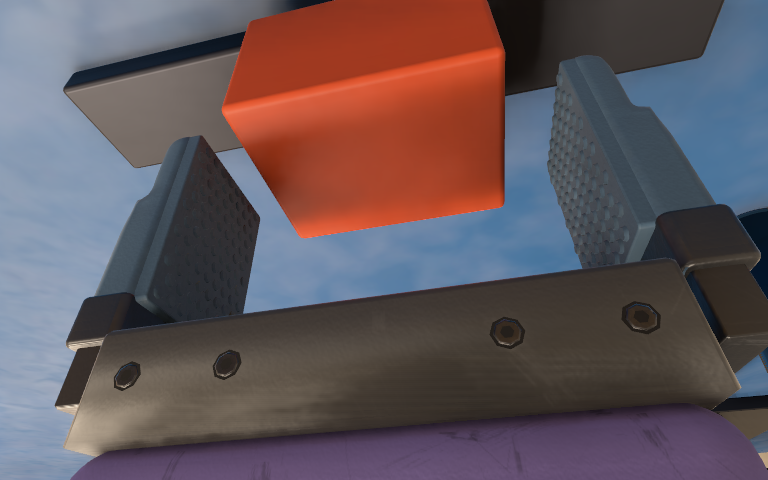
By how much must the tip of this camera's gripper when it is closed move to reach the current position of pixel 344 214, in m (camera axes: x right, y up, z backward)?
(-0.013, -0.018, -0.012)

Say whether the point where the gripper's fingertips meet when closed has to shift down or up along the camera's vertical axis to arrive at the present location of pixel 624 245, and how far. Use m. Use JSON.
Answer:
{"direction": "down", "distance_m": 0.027}

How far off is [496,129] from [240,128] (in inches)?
2.62

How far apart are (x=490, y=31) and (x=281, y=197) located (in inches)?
2.90

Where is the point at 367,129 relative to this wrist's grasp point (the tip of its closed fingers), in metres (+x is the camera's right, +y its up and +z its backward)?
(-0.004, 0.003, 0.015)

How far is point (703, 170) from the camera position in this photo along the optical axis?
21.0cm

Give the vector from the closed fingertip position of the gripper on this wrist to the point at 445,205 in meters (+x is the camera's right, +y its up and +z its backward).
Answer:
(0.019, -0.015, -0.010)

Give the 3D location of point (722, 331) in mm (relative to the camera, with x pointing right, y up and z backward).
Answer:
(49, -13, -63)

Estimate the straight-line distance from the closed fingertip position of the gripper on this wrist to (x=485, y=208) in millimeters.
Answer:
38

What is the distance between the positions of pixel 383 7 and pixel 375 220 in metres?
0.062

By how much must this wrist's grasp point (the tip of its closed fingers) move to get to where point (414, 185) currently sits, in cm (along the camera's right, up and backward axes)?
(0.9, -0.9, -0.2)

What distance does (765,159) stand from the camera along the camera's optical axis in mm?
205

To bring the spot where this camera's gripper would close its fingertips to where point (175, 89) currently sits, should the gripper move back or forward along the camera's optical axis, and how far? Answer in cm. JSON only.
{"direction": "forward", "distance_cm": 2.5}

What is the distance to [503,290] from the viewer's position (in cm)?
6.6

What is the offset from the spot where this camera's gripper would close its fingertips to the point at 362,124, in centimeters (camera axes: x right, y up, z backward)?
(-0.6, 0.4, 1.6)

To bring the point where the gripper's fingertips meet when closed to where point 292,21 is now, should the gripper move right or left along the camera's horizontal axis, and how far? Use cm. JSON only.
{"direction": "left", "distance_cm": 2.7}

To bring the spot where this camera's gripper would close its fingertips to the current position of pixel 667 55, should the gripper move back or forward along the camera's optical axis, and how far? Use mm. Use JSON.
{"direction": "forward", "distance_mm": 19}

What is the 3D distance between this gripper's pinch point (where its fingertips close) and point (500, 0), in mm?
58

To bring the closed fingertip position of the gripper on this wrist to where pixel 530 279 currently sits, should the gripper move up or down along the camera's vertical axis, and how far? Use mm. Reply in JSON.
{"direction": "down", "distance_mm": 32}

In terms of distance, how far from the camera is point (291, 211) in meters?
0.139
